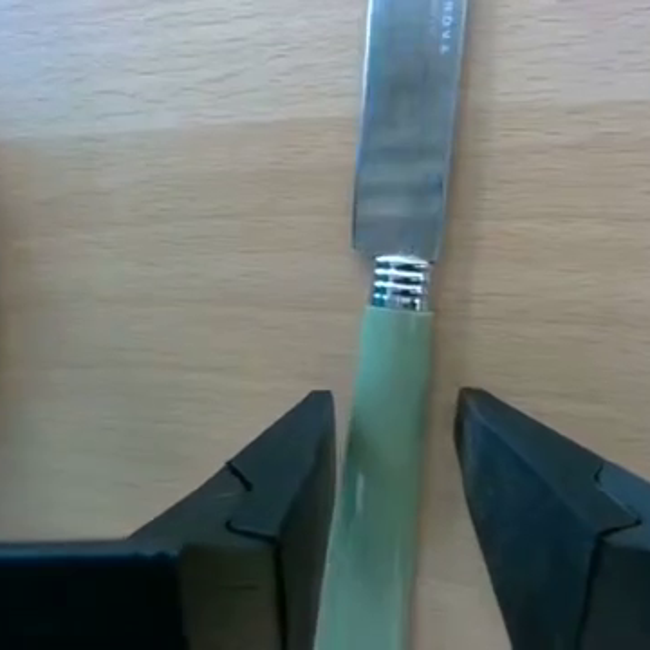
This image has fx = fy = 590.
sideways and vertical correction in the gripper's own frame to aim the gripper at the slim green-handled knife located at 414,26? Right by 0.1cm; up by 6.9cm.
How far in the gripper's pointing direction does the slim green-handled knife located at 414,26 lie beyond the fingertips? 2.6cm.
